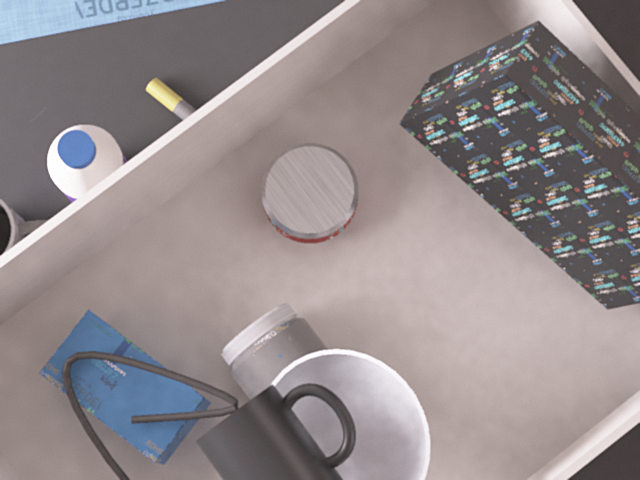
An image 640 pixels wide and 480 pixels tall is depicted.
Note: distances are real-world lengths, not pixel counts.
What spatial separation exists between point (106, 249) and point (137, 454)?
0.599 feet

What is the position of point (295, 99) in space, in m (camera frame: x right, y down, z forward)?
(-0.022, -0.125, 1.362)

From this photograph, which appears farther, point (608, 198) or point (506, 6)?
point (506, 6)

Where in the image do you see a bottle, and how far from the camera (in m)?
(83, 159), 1.221 m

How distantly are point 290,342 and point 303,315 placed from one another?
8.2 centimetres

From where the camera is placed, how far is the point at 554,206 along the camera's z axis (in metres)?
1.240

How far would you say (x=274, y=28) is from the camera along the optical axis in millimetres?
1395

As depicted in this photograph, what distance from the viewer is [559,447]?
1.328 metres

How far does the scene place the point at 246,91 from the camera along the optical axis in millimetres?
1229

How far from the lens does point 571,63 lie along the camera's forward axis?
1159 mm

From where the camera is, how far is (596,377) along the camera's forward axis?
1.338 m

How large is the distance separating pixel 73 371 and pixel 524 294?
39.7cm

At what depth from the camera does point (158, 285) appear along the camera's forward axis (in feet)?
4.441

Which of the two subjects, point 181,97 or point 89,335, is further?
point 181,97

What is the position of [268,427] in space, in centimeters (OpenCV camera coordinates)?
(-3.9, 14.1, 115.2)

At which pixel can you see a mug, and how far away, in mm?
[276,439], 1151 mm

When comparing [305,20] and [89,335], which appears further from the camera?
[305,20]

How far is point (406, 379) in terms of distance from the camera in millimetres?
1338

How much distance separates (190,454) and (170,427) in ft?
0.252
